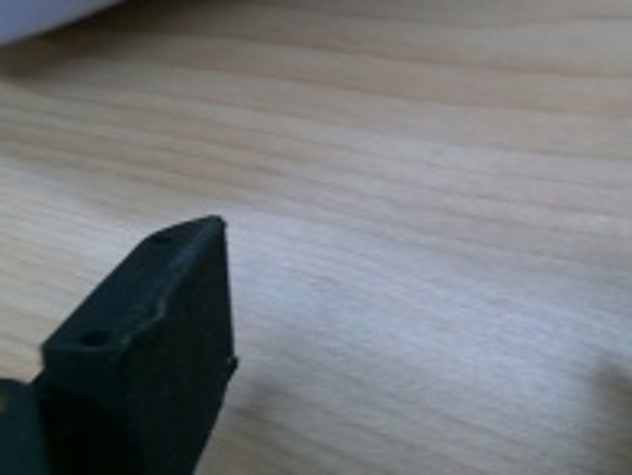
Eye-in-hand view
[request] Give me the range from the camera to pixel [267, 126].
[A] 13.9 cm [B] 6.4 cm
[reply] [A]
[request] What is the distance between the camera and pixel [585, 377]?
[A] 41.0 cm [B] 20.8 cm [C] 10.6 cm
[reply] [C]
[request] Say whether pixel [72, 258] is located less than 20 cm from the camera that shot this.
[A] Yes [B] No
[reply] [A]
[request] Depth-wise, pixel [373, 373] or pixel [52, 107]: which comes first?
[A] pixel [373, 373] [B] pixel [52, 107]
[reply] [A]
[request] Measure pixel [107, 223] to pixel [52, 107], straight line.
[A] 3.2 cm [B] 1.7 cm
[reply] [A]
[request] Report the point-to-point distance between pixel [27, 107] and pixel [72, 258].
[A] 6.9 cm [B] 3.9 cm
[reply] [B]
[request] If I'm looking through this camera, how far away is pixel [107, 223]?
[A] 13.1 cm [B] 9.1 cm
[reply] [A]
